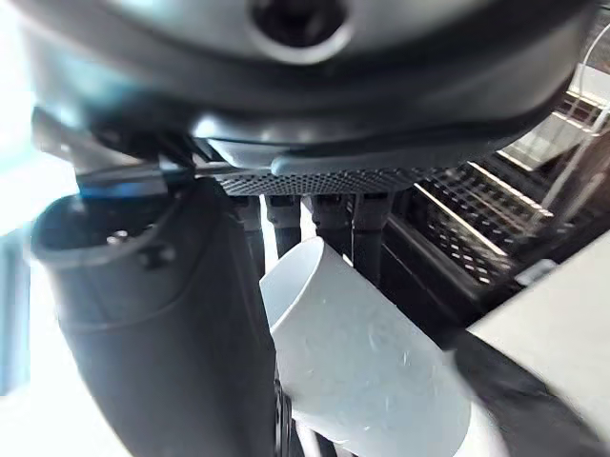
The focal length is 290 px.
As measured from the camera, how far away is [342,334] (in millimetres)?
106

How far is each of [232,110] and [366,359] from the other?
9.6 cm

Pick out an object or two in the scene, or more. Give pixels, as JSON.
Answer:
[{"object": "cup", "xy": [356, 367]}]

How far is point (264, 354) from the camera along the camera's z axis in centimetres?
7.4

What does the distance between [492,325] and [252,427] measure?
0.376 meters

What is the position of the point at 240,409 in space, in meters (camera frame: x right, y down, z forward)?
(-0.015, 0.039, 0.066)

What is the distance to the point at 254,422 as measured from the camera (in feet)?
0.233

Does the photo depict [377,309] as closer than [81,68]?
No

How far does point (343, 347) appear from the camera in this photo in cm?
10.6

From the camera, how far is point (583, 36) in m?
0.047

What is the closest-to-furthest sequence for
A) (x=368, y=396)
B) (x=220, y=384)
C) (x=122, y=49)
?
(x=122, y=49)
(x=220, y=384)
(x=368, y=396)

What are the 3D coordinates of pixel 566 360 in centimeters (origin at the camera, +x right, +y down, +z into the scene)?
(28.5, 13.2, 31.2)

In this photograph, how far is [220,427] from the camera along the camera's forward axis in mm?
63

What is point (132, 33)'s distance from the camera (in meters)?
0.038

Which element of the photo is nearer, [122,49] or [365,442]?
[122,49]

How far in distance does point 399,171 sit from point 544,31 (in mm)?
32

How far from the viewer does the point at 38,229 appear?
1.74 inches

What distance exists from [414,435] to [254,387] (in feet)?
0.291
